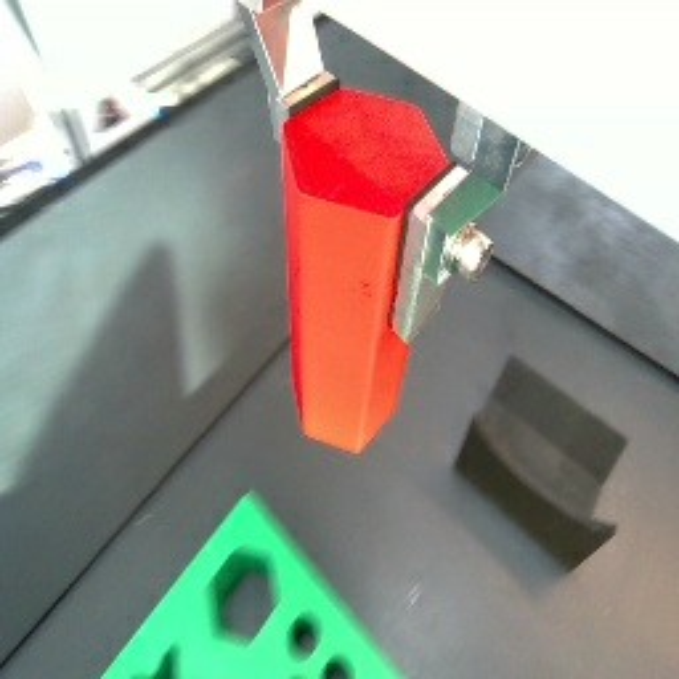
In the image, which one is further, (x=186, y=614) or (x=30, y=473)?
(x=30, y=473)

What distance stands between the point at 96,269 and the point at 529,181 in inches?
19.24

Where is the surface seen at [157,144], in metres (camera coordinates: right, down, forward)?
(-0.169, -0.144, 0.401)

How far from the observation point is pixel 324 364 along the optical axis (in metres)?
0.150

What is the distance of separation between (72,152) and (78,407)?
0.979 ft

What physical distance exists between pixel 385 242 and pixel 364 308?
0.068 ft

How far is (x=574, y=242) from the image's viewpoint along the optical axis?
1.618ft

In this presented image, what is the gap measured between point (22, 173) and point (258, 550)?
53.6 centimetres

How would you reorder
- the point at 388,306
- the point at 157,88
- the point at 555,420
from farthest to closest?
1. the point at 157,88
2. the point at 555,420
3. the point at 388,306

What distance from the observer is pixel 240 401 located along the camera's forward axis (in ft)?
1.479

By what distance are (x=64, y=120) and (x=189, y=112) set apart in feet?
0.672

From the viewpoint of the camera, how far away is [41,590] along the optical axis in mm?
347

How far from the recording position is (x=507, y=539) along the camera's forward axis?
0.379 metres

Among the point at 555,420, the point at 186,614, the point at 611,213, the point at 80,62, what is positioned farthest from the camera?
the point at 80,62

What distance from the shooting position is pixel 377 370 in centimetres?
14.6

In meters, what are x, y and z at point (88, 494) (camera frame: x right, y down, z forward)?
(-0.216, 0.102, 0.367)

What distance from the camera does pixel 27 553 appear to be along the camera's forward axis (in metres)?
0.342

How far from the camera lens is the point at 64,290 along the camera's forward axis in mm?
357

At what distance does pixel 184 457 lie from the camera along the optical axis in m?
0.420

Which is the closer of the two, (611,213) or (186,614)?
(186,614)

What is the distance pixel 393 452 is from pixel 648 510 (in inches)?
9.52

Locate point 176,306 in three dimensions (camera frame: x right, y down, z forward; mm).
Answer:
(-154, -27, 411)

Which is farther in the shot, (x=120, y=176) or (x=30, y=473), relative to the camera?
(x=120, y=176)
